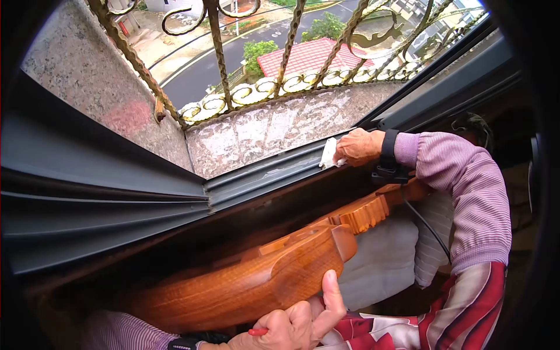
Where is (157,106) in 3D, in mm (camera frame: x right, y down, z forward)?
(-192, -124, 241)

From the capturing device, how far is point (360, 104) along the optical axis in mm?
483

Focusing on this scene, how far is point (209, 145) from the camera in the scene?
0.419 metres

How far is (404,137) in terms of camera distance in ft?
0.698

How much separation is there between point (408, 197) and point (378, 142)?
11.9 cm

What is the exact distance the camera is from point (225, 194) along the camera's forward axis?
0.383 m

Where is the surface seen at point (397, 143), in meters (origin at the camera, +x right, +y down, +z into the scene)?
(0.196, -0.056, 0.220)

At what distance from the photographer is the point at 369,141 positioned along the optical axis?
26.7 cm

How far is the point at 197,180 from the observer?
14.34 inches

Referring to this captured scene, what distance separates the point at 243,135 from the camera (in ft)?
1.410

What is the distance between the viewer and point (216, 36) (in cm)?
17.7

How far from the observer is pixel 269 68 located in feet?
19.302

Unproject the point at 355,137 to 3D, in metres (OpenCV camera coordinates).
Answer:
(0.160, -0.079, 0.302)
